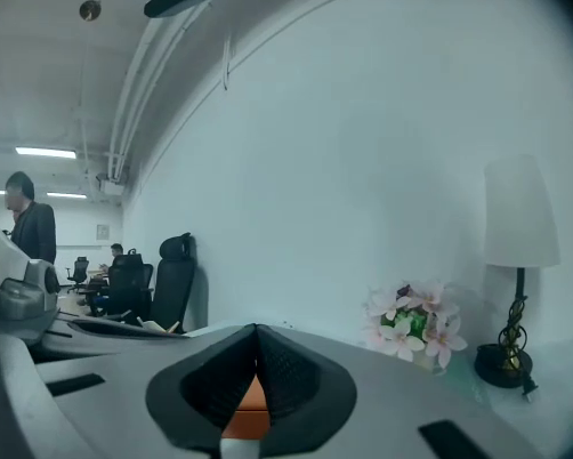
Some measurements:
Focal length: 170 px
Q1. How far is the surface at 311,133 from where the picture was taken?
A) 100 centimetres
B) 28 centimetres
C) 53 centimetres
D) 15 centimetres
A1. C

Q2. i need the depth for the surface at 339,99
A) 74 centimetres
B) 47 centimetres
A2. B

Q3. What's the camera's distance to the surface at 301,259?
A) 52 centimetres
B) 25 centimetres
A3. A

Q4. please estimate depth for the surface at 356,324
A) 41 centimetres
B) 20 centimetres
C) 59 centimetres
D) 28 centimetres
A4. A

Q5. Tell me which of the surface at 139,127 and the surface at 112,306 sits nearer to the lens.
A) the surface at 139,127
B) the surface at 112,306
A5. B

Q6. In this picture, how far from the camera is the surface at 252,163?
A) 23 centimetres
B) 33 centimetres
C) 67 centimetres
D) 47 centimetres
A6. C

